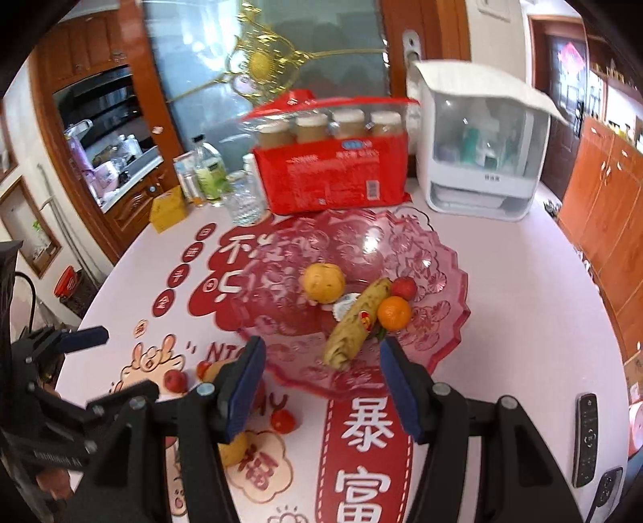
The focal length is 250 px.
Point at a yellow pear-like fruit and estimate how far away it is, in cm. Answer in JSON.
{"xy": [322, 280], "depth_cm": 30.3}
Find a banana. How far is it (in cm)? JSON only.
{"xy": [345, 342], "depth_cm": 23.9}
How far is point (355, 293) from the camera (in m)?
0.34
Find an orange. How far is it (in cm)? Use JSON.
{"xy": [394, 311], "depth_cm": 27.0}
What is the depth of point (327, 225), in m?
0.37
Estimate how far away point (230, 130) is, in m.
0.55
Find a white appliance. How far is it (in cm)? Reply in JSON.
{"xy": [483, 138], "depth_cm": 31.5}
